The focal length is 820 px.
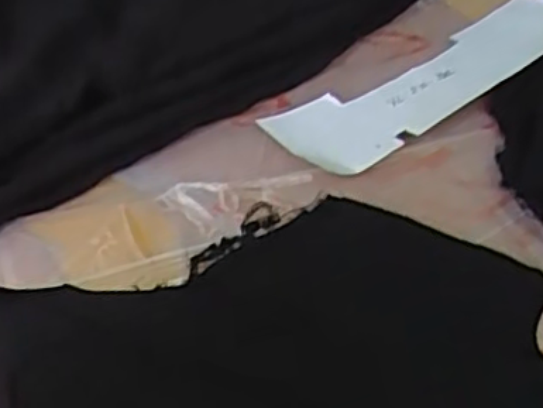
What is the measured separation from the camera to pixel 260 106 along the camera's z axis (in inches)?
21.70

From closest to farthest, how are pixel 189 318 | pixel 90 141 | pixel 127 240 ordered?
pixel 189 318
pixel 127 240
pixel 90 141

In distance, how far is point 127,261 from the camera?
43.8 centimetres

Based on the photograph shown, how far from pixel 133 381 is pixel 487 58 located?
0.326 metres

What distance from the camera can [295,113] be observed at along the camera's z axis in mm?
537

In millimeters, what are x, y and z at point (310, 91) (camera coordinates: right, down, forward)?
(27, -76, 562)

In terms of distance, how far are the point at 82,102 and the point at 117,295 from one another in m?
0.145

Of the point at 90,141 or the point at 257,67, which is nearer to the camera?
the point at 90,141

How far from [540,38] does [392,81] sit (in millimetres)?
98

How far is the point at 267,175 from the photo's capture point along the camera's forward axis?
49.4 cm

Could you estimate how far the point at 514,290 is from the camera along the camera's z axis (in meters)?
0.423

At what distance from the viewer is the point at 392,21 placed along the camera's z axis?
2.017 feet

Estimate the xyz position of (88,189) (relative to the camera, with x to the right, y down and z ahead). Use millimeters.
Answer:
(-109, -8, 485)

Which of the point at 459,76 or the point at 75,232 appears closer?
the point at 75,232

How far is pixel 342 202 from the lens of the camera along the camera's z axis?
0.474 meters

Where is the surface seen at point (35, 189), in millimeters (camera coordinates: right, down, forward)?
(-135, -8, 468)

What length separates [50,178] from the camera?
47.4 cm

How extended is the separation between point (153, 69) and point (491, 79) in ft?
0.717

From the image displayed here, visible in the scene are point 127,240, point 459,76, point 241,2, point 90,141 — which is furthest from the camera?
point 241,2

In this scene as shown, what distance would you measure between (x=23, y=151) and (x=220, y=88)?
13.8 centimetres

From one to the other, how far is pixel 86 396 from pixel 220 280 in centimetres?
9.4

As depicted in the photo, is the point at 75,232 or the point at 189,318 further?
the point at 75,232

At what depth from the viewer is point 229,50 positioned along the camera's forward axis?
0.542 m
